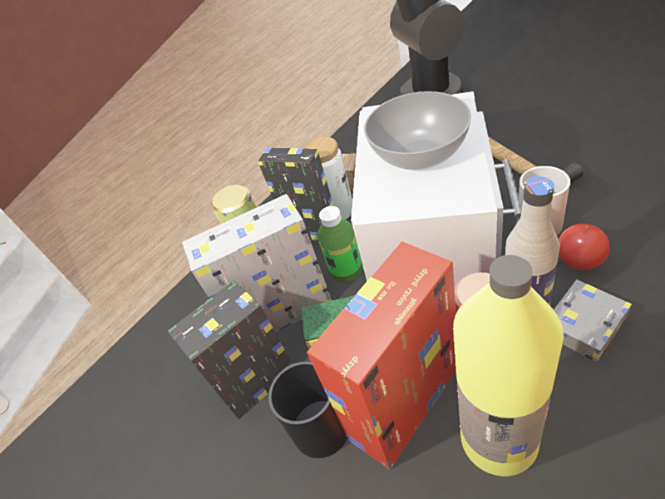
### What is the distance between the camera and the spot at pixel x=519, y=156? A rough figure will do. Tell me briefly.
88 cm, roughly.

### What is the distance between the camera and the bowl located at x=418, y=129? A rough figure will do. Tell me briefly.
73 cm, roughly.

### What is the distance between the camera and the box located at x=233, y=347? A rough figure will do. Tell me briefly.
60 cm, roughly.

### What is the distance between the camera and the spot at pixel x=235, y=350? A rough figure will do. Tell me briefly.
61 cm, roughly.

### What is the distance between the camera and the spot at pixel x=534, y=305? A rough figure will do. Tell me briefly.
38 cm, roughly.

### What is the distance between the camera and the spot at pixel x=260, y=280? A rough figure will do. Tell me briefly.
68 cm, roughly.

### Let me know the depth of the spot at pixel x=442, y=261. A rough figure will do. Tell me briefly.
About 51 cm from the camera.

